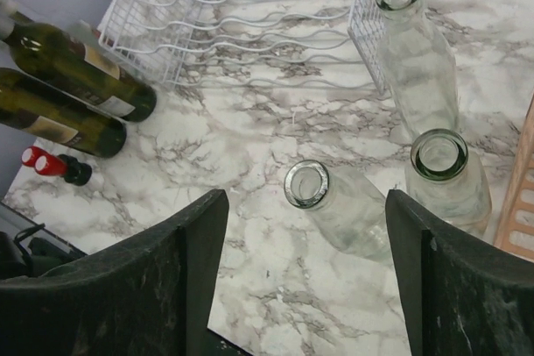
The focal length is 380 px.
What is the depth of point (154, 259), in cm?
8.5
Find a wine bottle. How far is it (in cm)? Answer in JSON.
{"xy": [65, 62], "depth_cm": 51.1}
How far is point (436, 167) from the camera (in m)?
0.20
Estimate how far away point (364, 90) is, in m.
0.52
